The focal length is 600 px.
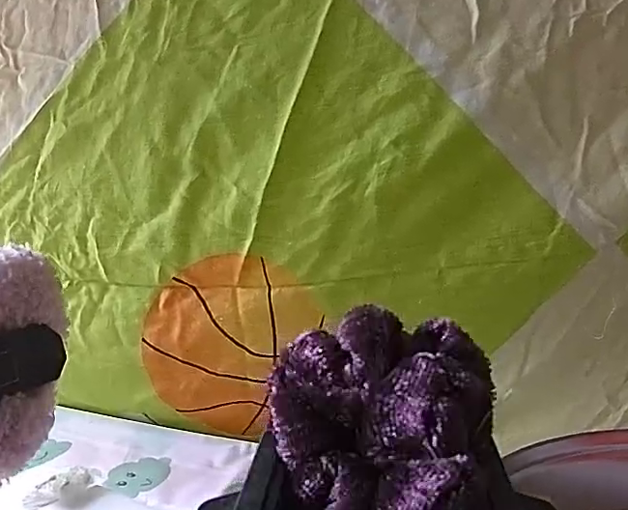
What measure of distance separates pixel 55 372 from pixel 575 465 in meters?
0.29

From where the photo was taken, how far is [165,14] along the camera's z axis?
39.9 cm

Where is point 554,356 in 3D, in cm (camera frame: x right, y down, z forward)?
(16.7, 7.0, 38.6)

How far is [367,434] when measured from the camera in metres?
0.10

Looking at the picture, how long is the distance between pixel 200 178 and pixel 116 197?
0.234 ft

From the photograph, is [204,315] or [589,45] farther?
[204,315]

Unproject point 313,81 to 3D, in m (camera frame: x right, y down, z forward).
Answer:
(-0.002, -0.113, 0.377)

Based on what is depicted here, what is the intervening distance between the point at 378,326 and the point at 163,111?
1.095 feet

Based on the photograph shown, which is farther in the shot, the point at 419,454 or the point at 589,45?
the point at 589,45

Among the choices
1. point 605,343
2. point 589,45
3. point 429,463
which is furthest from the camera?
point 605,343

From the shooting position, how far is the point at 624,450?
0.32 metres

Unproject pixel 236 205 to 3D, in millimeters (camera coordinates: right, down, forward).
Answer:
(-52, -34, 397)

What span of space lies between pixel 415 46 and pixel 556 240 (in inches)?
6.01

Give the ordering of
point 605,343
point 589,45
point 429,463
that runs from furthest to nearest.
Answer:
point 605,343 > point 589,45 > point 429,463

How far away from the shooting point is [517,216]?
36.0 cm

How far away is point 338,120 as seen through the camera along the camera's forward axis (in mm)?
376

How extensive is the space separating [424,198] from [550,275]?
0.10 meters

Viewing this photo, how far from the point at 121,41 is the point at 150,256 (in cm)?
16.4

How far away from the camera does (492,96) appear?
0.35m

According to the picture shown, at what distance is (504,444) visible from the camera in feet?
1.33

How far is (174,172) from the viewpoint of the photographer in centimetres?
40.8

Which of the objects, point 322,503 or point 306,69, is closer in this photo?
point 322,503

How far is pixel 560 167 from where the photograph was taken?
350mm
